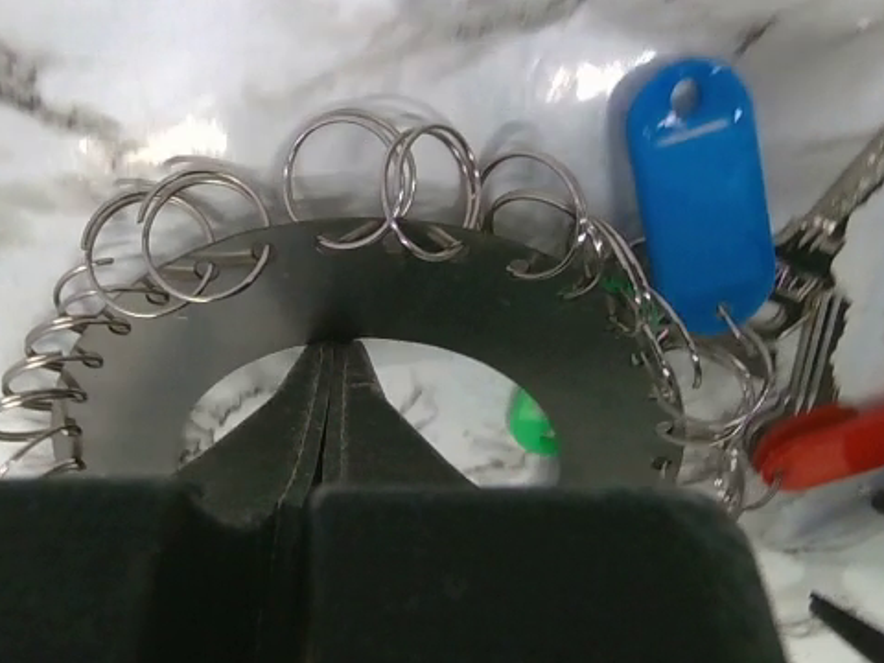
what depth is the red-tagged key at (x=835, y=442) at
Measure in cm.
Approximately 16.1 centimetres.
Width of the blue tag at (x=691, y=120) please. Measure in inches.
It's about 0.8 inches across.
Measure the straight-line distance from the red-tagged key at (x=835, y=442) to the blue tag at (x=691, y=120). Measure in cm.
It comes to 9.2 centimetres.
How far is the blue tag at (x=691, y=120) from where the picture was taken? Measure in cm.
Somewhere near 12.0 centimetres.
